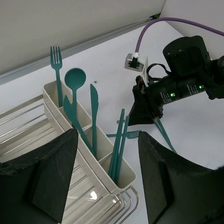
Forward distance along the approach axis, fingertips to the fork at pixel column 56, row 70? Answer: 227 millimetres
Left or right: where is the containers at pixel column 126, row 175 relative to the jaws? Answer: right
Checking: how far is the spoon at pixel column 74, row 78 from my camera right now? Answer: 354 millimetres
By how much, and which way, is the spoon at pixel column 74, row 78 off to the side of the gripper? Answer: 72 millimetres to the left
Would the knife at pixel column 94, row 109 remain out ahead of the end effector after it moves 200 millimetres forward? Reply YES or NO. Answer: NO
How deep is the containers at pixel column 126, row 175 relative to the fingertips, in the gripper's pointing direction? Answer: 45 millimetres
